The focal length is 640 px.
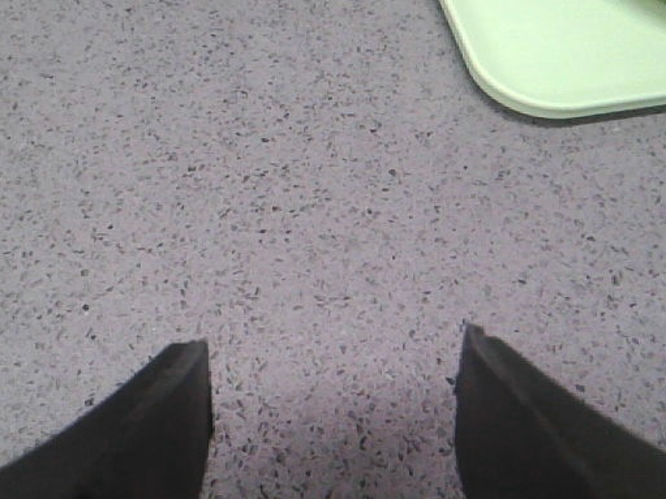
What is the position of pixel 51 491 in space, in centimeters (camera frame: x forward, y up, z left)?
(7.1, -2.6, 3.1)

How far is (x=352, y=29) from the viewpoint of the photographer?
28.9 centimetres

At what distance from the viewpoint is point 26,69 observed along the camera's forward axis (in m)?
0.271

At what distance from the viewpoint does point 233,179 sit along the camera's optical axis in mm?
244

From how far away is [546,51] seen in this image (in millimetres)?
284

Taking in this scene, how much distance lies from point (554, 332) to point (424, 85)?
0.390ft

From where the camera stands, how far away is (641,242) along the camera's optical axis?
0.235m

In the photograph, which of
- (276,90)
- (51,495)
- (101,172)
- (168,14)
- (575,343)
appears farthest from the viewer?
(168,14)

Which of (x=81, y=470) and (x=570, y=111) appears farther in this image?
(x=570, y=111)

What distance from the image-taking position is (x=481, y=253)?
231 mm

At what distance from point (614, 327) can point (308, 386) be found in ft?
0.345

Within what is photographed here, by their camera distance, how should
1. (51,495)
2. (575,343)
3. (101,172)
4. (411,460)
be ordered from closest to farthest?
(51,495)
(411,460)
(575,343)
(101,172)

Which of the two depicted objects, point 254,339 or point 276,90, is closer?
point 254,339

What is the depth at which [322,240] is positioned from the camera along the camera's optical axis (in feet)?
0.760

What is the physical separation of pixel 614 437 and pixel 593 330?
5.72 inches

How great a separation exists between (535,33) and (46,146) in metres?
0.216

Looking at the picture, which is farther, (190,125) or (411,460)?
(190,125)

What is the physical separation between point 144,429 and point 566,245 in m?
0.185

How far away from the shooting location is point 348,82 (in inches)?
10.71

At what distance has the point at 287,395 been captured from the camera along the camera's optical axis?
0.664ft

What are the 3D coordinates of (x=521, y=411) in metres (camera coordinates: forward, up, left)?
(0.091, -0.023, -0.027)

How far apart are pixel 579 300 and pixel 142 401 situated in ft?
0.563

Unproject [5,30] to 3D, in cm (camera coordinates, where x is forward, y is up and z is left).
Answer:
(28.3, 9.7, 14.5)
